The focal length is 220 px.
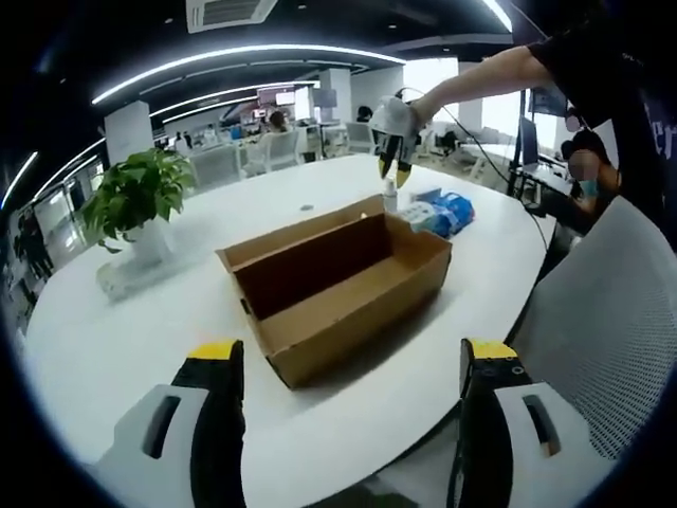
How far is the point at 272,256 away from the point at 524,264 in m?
0.516

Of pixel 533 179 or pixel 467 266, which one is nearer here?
pixel 467 266

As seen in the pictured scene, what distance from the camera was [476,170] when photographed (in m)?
2.111

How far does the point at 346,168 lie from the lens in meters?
1.043

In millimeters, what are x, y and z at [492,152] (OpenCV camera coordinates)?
(1439, -921, 1760)

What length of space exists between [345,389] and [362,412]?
0.036 meters

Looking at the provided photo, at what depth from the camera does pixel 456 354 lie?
0.254 m

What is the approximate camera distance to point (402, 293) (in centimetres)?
27.0

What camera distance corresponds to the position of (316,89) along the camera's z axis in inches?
123.74

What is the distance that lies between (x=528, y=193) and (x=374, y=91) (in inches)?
212.85

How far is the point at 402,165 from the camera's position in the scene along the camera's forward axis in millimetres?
438

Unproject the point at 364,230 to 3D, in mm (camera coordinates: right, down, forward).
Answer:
(29, -27, 401)

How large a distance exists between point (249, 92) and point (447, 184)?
662.5 centimetres

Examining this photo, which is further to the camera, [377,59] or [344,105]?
[344,105]

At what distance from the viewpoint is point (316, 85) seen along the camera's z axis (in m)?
5.584

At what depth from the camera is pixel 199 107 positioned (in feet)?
14.263

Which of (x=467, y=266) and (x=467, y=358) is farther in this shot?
(x=467, y=266)
